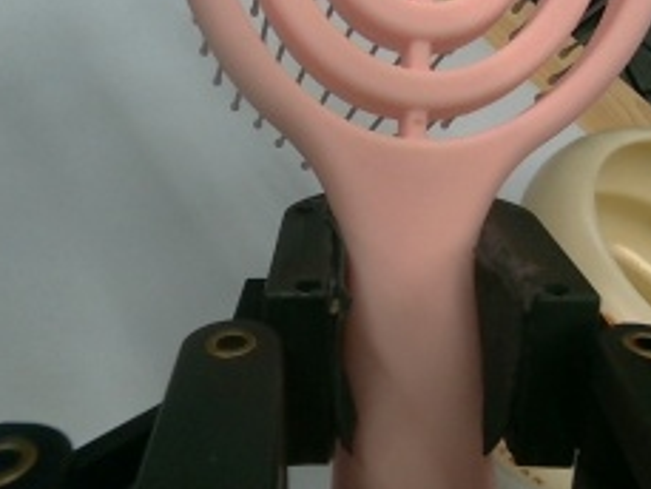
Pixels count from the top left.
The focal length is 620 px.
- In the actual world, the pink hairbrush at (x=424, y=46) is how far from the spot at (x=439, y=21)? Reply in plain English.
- The distance is about 0.4 cm.
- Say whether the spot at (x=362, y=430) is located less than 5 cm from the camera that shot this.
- No
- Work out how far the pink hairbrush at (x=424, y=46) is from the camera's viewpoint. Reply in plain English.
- I'd say 7.6 cm.
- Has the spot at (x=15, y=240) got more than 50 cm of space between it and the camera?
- No
